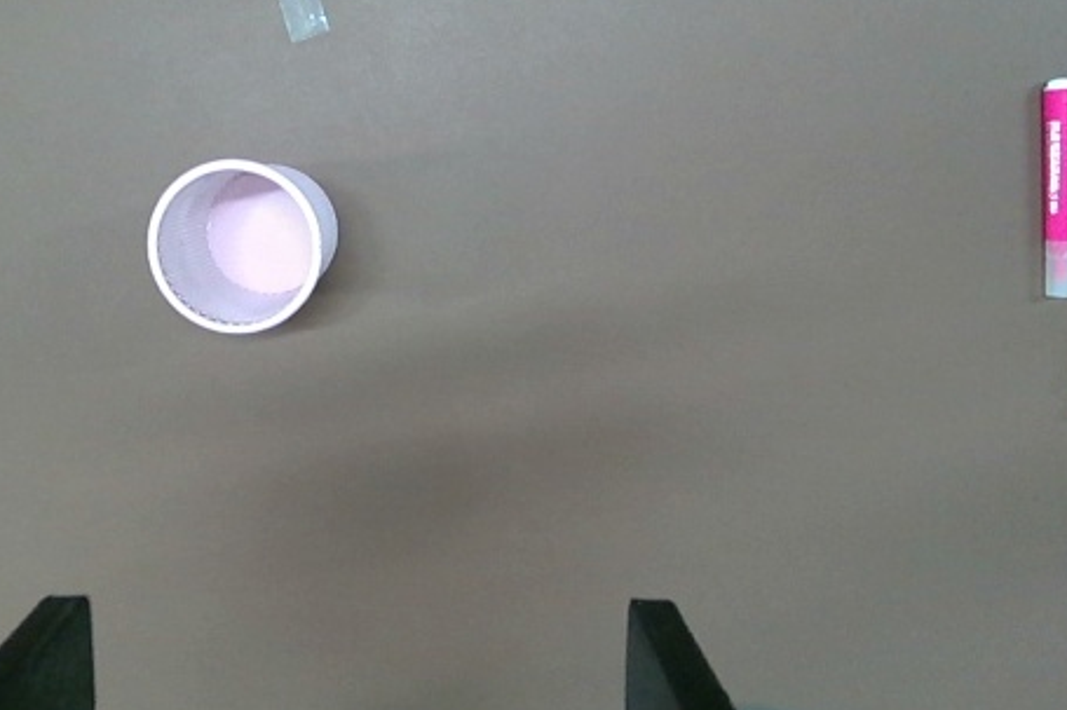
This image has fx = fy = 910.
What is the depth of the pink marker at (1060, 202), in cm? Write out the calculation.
Actual span ≈ 13.2 cm
Edges: (1058, 78), (1063, 296)
Span in the image = sqrt((1063 - 1058)^2 + (296 - 78)^2) = 218 px
Distance = focal length * actual span / span in the image = 910 * 13.2 / 218 = 55.1 cm
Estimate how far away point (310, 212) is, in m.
0.46
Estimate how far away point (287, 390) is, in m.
0.57
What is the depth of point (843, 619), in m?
0.59
